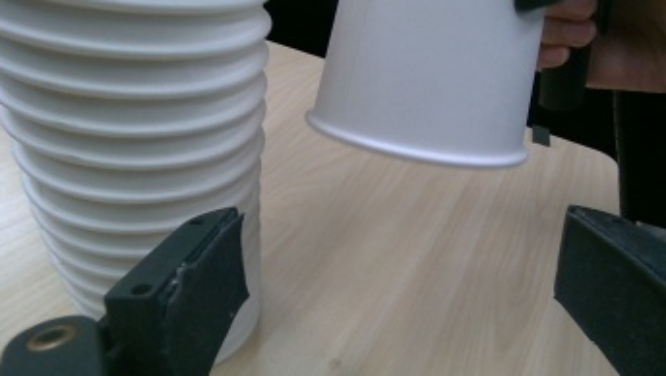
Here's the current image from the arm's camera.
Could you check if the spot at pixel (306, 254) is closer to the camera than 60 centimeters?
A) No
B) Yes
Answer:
B
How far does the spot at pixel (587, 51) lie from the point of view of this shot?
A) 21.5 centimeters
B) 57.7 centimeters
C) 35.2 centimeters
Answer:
A
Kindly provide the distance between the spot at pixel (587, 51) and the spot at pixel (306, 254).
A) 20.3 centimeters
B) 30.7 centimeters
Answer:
A
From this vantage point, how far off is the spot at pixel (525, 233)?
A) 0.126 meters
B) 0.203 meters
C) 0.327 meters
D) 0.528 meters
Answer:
C
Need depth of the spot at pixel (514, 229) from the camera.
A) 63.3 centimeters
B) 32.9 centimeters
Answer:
B
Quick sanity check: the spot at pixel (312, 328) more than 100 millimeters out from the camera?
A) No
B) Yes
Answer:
B
